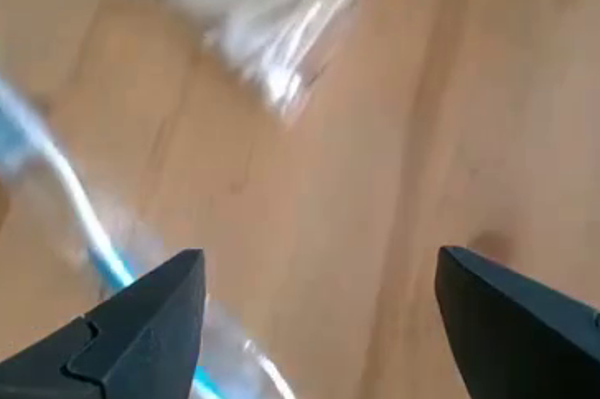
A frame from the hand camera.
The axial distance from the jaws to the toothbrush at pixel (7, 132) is 7 centimetres.
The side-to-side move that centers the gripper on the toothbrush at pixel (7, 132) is 10 centimetres to the left.
